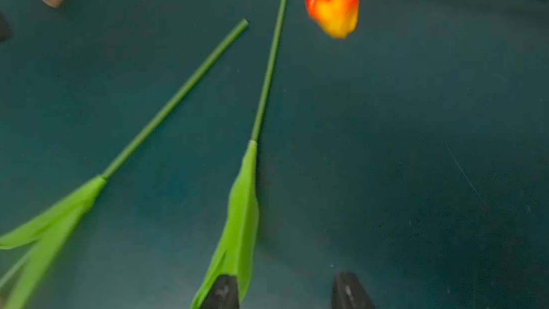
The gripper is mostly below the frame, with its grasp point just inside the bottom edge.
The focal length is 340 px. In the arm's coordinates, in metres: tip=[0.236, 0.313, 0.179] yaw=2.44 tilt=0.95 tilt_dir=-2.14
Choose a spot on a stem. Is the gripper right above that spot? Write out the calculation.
Stem: at (242, 26)
Where the gripper would land: (319, 295)
Gap right in the picture ≈ -0.065 m
Gap up in the picture ≈ 0.223 m
Picture right, in the arm's axes = (cos(yaw), sin(yaw)) = (cos(2.44), sin(2.44)) = (-0.764, 0.645)
Picture up, in the arm's axes = (-sin(yaw), cos(yaw)) = (-0.645, -0.764)
Move = gap right × picture right + gap up × picture up = -0.065 × (-0.764, 0.645) + 0.223 × (-0.645, -0.764) = (-0.094, -0.212) m
New position = tip + move = (0.236, 0.313) + (-0.094, -0.212) = (0.142, 0.101) m
Distance to move = √((-0.094)² + (-0.212)²) = 0.232 m
Lined up (within 0.02 m)? 0.232 ≥ 0.02, so no
